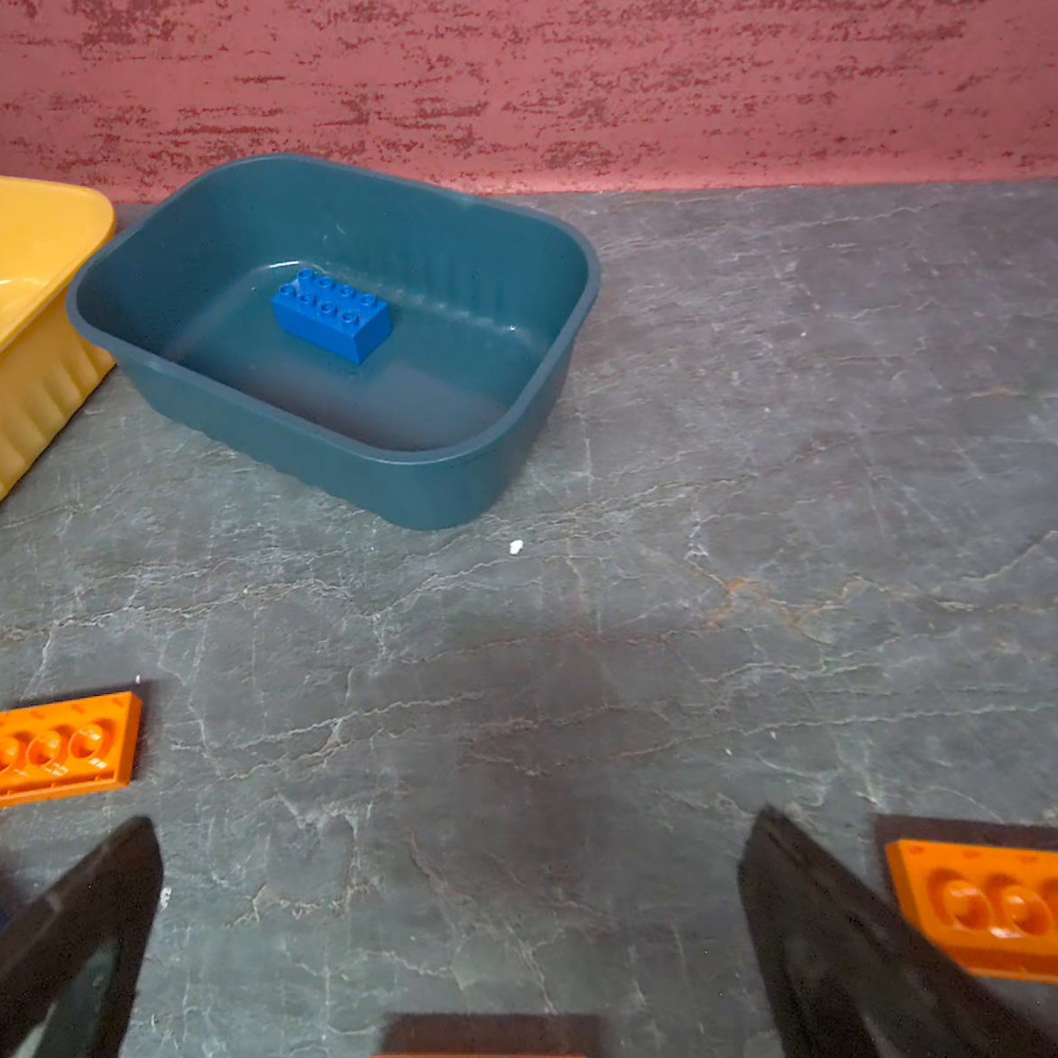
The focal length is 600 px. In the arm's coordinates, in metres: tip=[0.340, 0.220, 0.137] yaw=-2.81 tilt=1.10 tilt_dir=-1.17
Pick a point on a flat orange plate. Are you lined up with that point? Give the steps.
Flat orange plate: pixel (1032, 915)
Spot straight below the gripper: (486, 917)
Offset right in the picture ≈ 0.163 m
Offset up in the picture ≈ -0.003 m
Picture right, in the arm's axes = (cos(yaw), sin(yaw)) = (cos(-2.81), sin(-2.81)) = (-0.946, -0.326)
Picture up, in the arm's axes = (-sin(yaw), cos(yaw)) = (0.326, -0.946)
Move = offset right · picture right + offset up · picture up = 0.163 · (-0.946, -0.326) + (-0.003) · (0.326, -0.946) = (-0.155, -0.050) m
Goal = tip + move = (0.340, 0.220) + (-0.155, -0.050) = (0.185, 0.170) m
Distance to move = √((-0.155)² + (-0.050)²) = 0.163 m
Lined up (within 0.02 m)? 0.163 ≥ 0.02, so no
